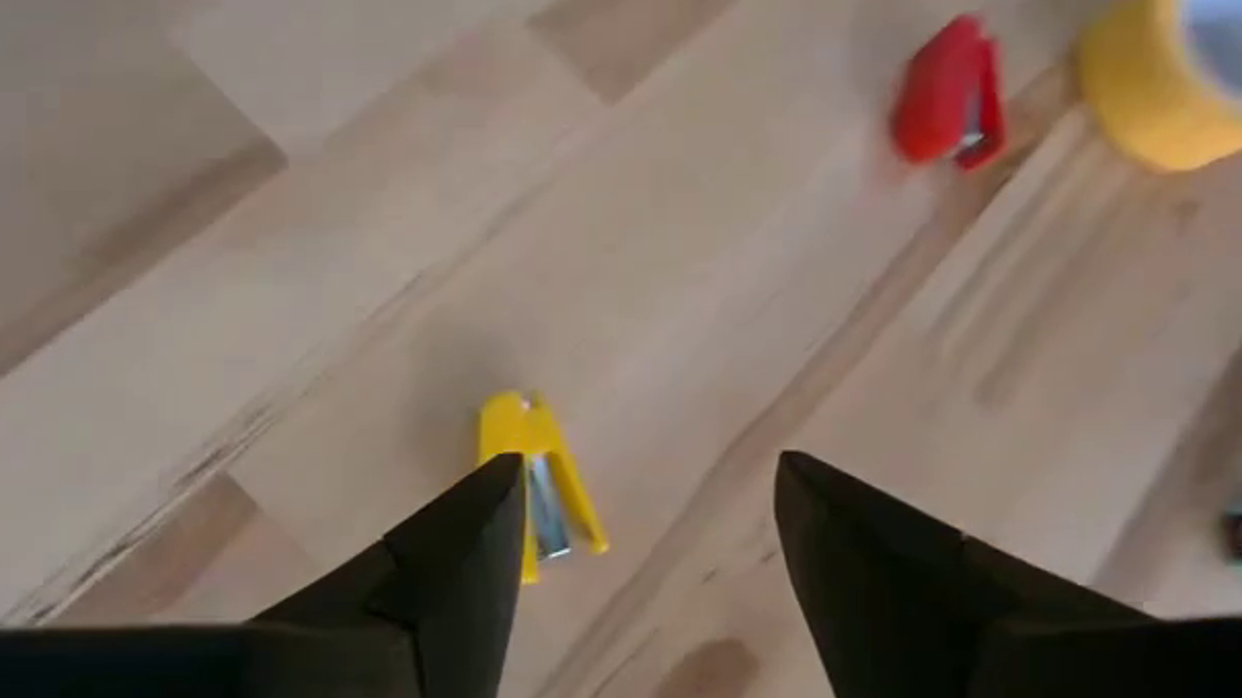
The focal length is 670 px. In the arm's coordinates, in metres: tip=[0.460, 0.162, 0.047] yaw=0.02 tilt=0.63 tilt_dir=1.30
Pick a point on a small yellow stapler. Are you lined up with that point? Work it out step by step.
Small yellow stapler: pixel (518, 423)
Spot straight below the gripper: (599, 492)
Error right in the image ≈ -0.020 m
Error up in the image ≈ 0.014 m
Image right, in the arm's axes = (cos(yaw), sin(yaw)) = (cos(0.02), sin(0.02)) = (1.000, 0.020)
Image up, in the arm's axes = (-sin(yaw), cos(yaw)) = (-0.020, 1.000)
Move = error right * image right + error up * image up = -0.020 * (1.000, 0.020) + 0.014 * (-0.020, 1.000) = (-0.020, 0.014) m
New position = tip + move = (0.460, 0.162) + (-0.020, 0.014) = (0.440, 0.176) m
Distance to move = sqrt((-0.020)^2 + 0.014^2) = 0.024 m
Lined up (within 0.02 m)? 0.024 >= 0.02, so no
